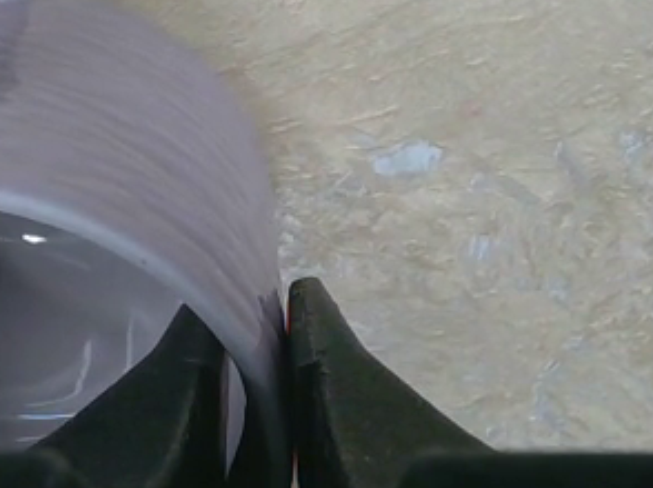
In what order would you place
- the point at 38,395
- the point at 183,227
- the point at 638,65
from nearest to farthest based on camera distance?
the point at 183,227, the point at 38,395, the point at 638,65

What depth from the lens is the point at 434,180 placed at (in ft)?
0.67

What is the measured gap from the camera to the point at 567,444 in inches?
9.48

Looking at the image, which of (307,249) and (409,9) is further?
(307,249)

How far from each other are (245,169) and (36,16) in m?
0.04

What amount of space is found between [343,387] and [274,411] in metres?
0.02

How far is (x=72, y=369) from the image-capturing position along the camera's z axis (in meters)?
0.17

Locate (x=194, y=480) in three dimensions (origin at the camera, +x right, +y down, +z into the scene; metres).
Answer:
(-0.012, 0.022, 0.081)

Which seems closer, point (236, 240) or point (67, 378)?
point (236, 240)

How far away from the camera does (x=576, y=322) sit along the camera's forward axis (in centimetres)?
22.4

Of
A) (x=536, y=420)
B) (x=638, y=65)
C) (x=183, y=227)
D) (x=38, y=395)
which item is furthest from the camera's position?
(x=536, y=420)

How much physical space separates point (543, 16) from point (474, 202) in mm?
45

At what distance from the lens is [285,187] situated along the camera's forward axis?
202 mm

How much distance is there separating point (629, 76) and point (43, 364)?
14.1cm

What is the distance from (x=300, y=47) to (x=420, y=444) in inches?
4.88

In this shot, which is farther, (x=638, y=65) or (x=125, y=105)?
(x=638, y=65)

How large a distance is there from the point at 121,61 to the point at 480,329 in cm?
12.6

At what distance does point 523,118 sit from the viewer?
19.9cm

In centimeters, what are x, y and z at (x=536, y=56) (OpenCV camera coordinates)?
(4.6, -4.1, 19.4)

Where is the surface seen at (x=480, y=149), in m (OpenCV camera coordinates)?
(0.035, -0.022, 0.202)

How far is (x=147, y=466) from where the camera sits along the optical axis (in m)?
0.07

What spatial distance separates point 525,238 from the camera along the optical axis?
0.21 m

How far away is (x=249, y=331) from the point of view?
111 millimetres
